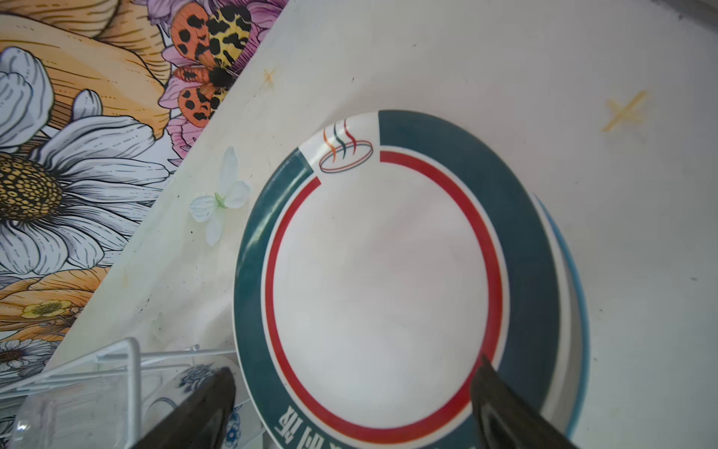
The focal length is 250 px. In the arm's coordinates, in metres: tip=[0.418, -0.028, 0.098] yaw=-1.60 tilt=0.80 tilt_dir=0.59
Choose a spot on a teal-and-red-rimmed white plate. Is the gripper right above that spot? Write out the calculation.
Teal-and-red-rimmed white plate: pixel (352, 247)
Spot straight below the gripper: (416, 337)
Offset right in the image ≈ -0.041 m
Offset up in the image ≈ 0.058 m
Image right, in the arm's axes = (cos(yaw), sin(yaw)) = (cos(-1.60), sin(-1.60)) = (-0.029, -1.000)
Image up, in the arm's axes = (-sin(yaw), cos(yaw)) = (1.000, -0.029)
Move = offset right × image right + offset up × image up = -0.041 × (-0.029, -1.000) + 0.058 × (1.000, -0.029) = (0.059, 0.039) m
New position = tip + move = (0.418, -0.028) + (0.059, 0.039) = (0.477, 0.011) m
Length of the move = √(0.059² + 0.039²) = 0.071 m
Lined up (within 0.02 m)? 0.071 ≥ 0.02, so no
